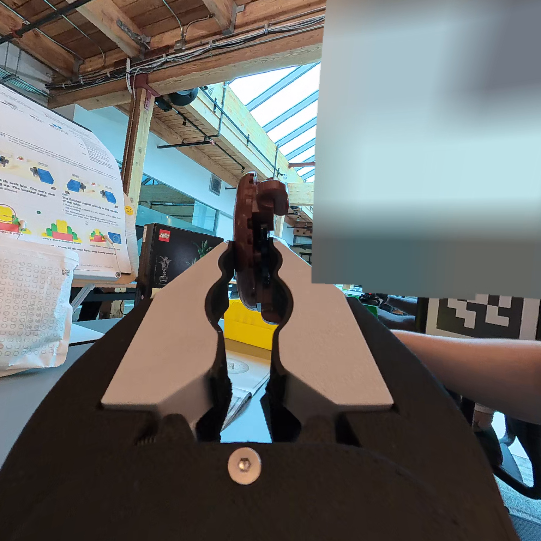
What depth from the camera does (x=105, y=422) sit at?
0.193ft

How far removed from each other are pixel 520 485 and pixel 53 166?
1.525m

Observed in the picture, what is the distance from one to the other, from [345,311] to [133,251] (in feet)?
2.156

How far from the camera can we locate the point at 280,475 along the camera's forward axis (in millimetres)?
49

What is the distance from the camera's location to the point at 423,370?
0.074 meters

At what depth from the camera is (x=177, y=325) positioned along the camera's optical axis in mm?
83

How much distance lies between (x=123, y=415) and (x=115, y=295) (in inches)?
89.89

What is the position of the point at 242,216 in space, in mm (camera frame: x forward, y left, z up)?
(129, 13, 25)

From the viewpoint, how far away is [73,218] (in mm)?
532

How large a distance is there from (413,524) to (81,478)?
0.178 ft

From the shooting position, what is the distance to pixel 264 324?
0.698 m

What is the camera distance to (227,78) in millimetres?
2940

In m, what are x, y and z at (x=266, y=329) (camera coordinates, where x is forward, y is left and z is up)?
(0.697, 0.013, -0.142)

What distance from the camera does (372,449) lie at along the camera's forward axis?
0.057m

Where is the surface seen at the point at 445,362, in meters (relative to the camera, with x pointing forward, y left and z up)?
(0.464, -0.270, -0.143)

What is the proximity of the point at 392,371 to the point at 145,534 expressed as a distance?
0.060 m

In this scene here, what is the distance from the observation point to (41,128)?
1.710 ft
